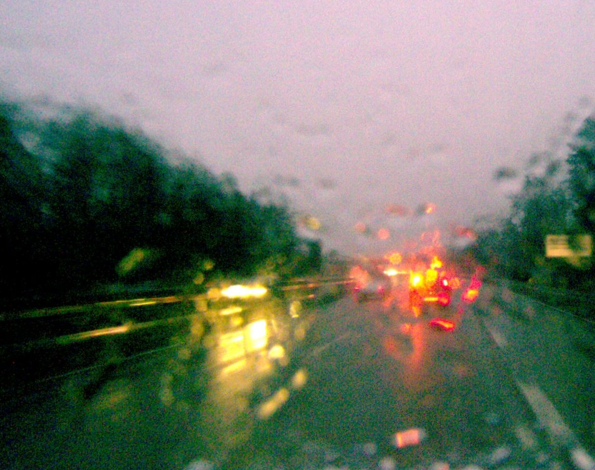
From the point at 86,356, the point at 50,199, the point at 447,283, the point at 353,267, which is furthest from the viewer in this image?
the point at 50,199

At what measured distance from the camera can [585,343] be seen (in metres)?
37.7

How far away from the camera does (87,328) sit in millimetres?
11877

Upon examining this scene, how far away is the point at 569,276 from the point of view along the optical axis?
127 feet

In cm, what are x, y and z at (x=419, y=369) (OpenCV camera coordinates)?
(182, 198, 782)

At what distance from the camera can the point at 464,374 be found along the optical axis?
24.7ft

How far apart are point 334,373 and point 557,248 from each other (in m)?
36.7

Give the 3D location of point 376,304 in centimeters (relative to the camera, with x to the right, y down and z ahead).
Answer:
(415, 356, 2793)

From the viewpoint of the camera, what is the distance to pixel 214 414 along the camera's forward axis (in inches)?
241

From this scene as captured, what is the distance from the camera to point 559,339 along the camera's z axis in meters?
38.4

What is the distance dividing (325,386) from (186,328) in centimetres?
848

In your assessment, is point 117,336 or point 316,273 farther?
point 316,273

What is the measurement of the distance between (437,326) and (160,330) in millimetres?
8821

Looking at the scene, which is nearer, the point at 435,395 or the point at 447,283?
the point at 435,395

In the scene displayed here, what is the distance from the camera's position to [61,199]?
36.5 m

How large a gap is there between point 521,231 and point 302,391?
3764 centimetres

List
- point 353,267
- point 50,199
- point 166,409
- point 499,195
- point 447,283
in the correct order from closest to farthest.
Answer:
point 166,409 → point 447,283 → point 353,267 → point 50,199 → point 499,195

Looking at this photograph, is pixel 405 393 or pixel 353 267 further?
pixel 353 267

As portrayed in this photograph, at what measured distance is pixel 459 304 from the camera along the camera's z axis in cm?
1832

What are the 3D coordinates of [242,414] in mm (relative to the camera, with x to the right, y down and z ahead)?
(-559, 1959, 6230)

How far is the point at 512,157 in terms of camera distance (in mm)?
40280

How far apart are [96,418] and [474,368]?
4.81m

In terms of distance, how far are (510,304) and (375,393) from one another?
3713 cm
